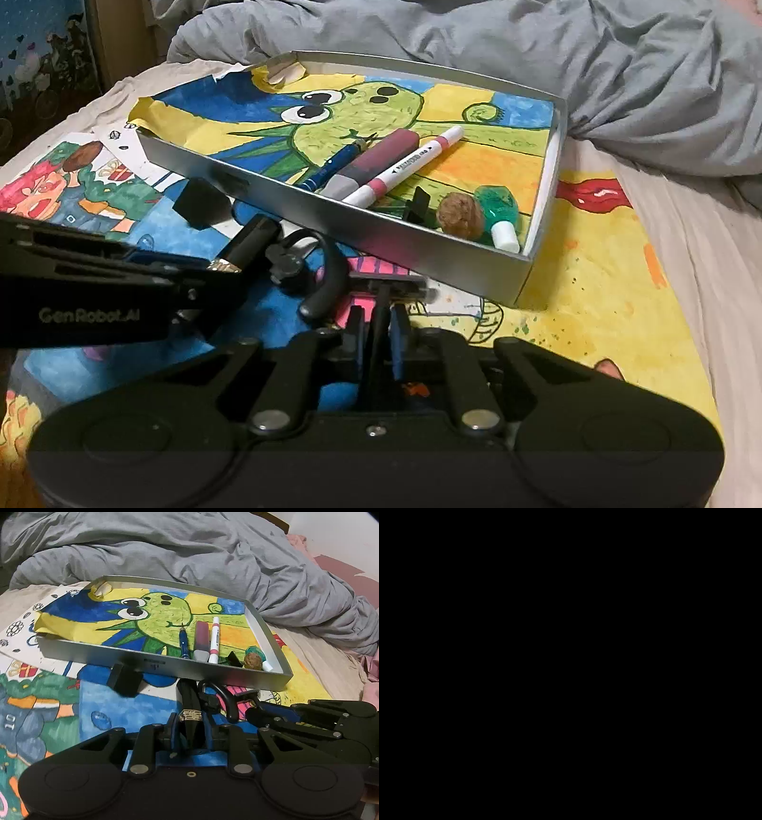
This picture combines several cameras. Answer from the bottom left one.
what depth is the rumpled grey duvet at 189,555 at
1: 12.9 cm
2: 61.6 cm
3: 21.8 cm
4: 36.6 cm
4
distance the walnut at 253,662 and the black cube at 124,679
1: 16.8 cm
2: 9.5 cm
1
What is the depth value of the black hook-shaped clip at 225,697?
1: 19.5 cm
2: 40.6 cm
1
Along the viewing direction, how far away is the grey metal tray at 166,666?
1: 12.2 cm
2: 7.6 cm
3: 19.5 cm
3
Tell me the distance from the camera to the maroon marker at 201,640.
1: 2.7 cm
2: 12.0 cm
3: 5.7 cm
4: 25.2 cm
4
Which is further off, the white-pink marker at 214,640 or the surface at 105,717?
1: the surface at 105,717
2: the white-pink marker at 214,640
2
How far does the camera sit from the blue pen at 183,642?
1: 24.5 cm
2: 100.1 cm
3: 49.5 cm
4: 12.1 cm
1
i need the depth for the walnut at 253,662
1: 45.9 cm
2: 89.8 cm
3: 23.5 cm
3
